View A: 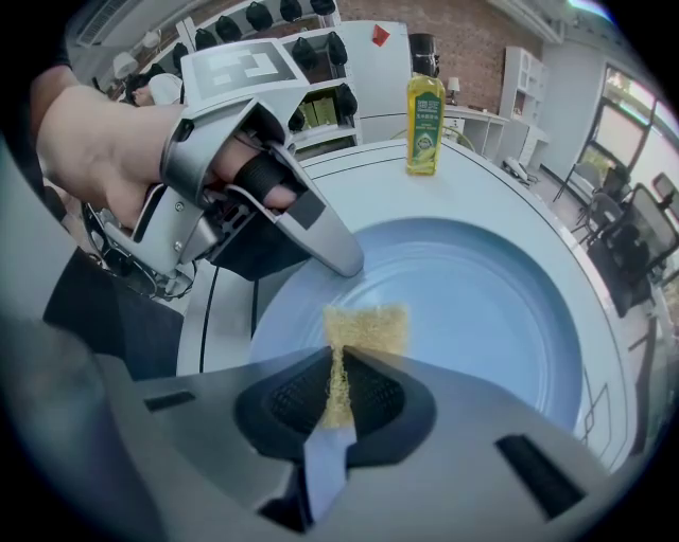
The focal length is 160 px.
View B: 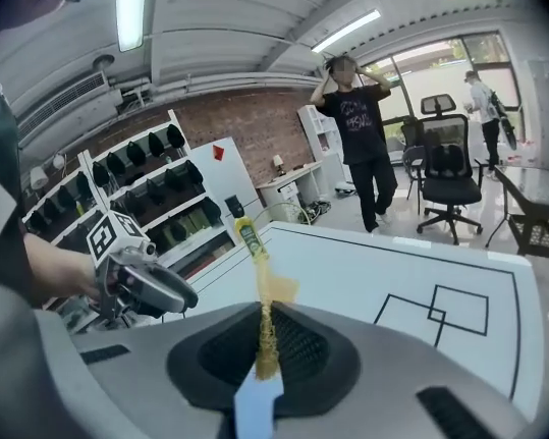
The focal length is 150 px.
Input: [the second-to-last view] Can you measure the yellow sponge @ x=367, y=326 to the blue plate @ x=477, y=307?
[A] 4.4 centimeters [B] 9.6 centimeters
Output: B
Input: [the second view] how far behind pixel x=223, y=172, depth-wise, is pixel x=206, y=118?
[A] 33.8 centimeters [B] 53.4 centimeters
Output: A
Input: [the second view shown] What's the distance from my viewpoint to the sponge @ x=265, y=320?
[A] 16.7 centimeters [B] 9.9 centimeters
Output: B
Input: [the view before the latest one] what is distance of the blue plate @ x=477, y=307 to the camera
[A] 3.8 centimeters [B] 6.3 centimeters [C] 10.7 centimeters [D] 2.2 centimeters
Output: C
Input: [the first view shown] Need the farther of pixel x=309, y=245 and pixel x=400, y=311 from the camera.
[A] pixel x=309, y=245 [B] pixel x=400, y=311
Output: B
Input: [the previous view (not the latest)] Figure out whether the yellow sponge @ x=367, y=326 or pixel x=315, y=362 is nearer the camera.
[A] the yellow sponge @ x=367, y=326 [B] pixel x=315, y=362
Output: B
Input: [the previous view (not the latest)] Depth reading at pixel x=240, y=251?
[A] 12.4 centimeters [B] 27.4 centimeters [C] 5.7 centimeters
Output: A
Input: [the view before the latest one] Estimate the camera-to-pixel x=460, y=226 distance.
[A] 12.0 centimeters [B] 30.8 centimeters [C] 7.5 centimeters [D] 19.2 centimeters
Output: A
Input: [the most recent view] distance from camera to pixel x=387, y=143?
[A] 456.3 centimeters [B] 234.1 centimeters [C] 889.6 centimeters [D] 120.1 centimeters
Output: B
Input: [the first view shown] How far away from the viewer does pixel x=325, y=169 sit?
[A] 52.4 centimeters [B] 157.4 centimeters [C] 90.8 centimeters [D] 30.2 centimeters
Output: D
